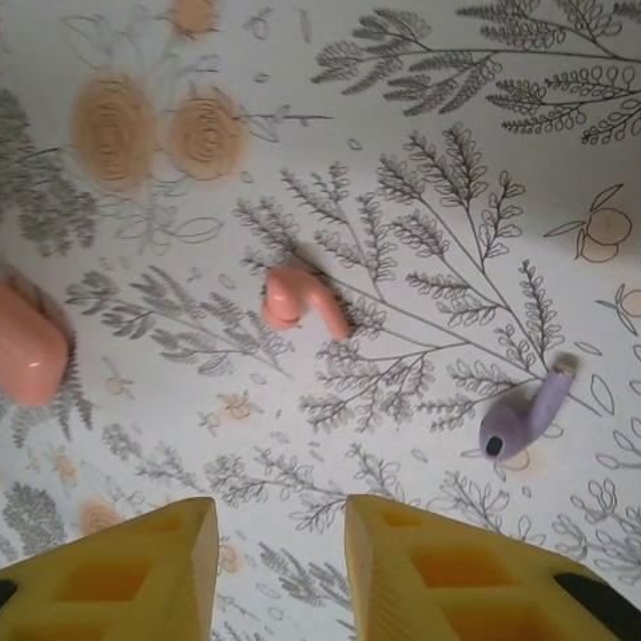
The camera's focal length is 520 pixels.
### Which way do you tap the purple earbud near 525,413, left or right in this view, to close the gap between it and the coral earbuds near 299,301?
left

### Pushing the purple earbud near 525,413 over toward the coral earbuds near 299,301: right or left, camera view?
left

